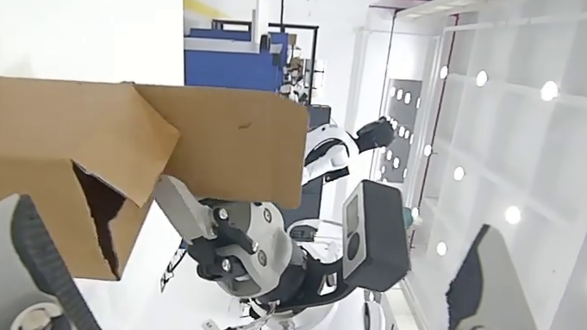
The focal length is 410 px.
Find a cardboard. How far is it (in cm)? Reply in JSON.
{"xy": [90, 150], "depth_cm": 18.1}
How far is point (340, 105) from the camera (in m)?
7.288
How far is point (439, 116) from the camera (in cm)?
730.1
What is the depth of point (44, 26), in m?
0.270
